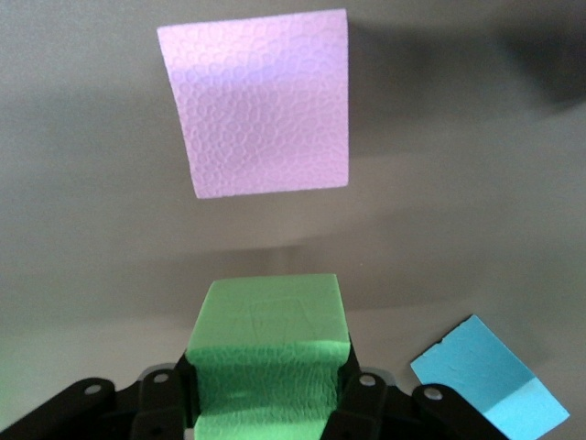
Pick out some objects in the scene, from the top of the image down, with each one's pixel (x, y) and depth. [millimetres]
1. pink foam block: [262, 104], 116 mm
2. blue foam block: [471, 360], 240 mm

